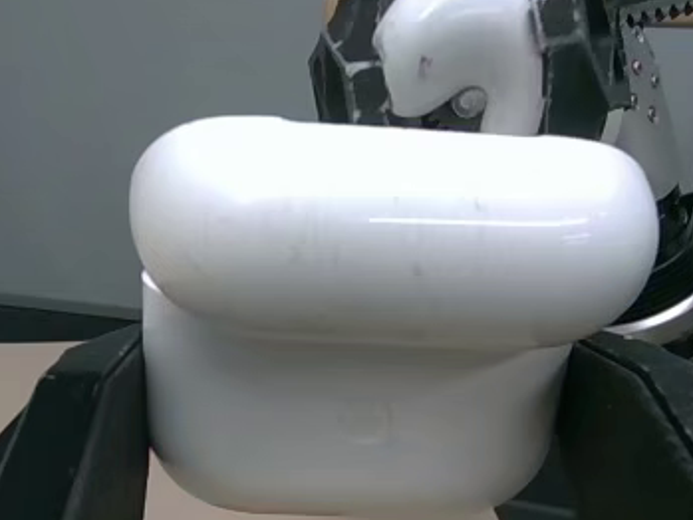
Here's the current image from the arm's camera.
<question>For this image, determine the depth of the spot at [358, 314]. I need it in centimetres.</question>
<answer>7.6 centimetres.</answer>
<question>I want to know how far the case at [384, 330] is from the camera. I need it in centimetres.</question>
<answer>7.8 centimetres.</answer>
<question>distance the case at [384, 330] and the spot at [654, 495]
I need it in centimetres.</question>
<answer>2.9 centimetres.</answer>
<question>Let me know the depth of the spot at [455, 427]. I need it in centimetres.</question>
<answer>9.0 centimetres.</answer>
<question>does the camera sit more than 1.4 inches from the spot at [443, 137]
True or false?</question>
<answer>True.</answer>
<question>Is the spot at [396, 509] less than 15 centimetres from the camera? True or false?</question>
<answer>True.</answer>
